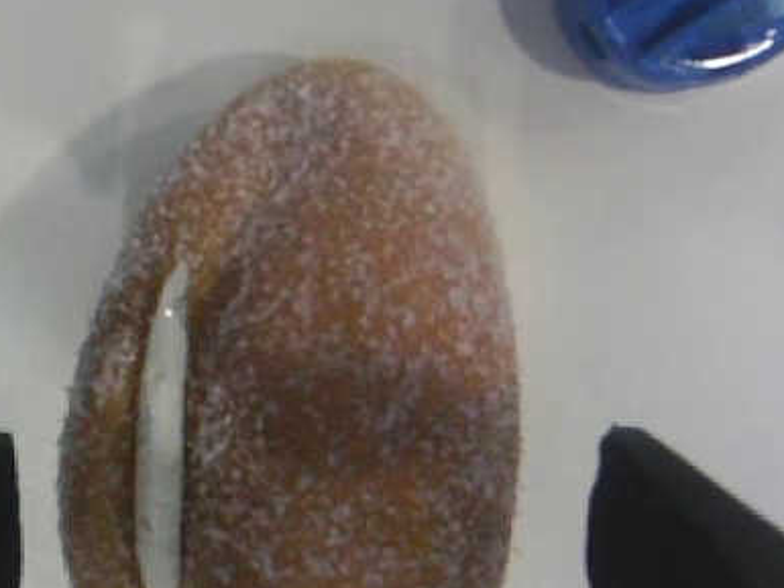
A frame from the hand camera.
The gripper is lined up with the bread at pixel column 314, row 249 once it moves 0.0 in right and 1.1 in up.
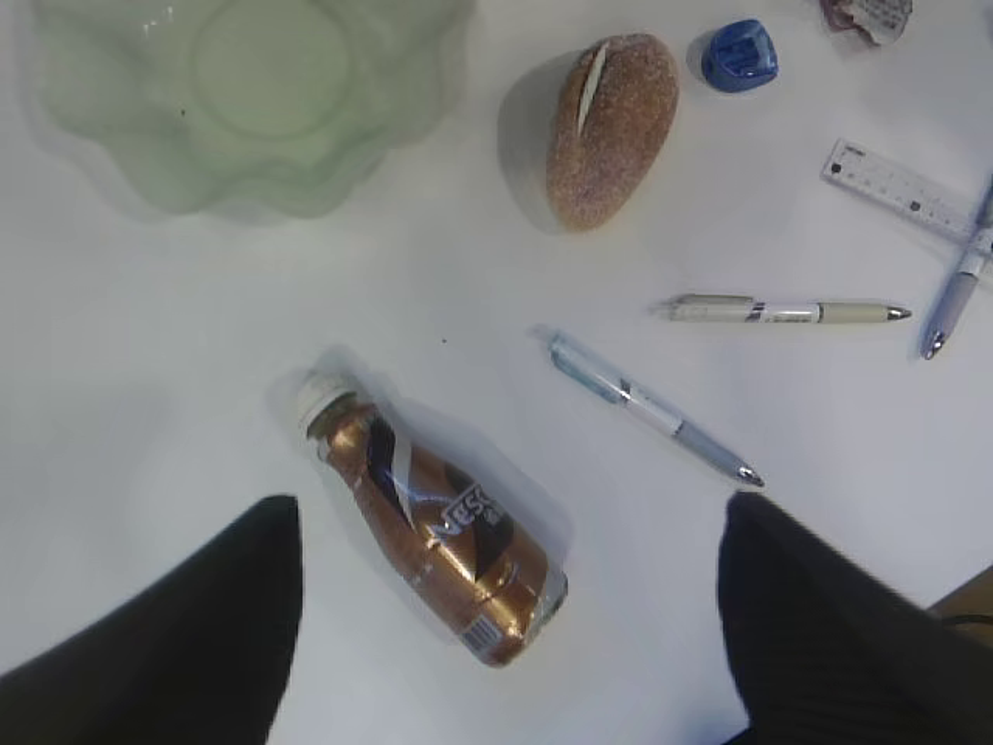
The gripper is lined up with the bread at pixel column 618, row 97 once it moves 2.2 in right and 2.0 in up.
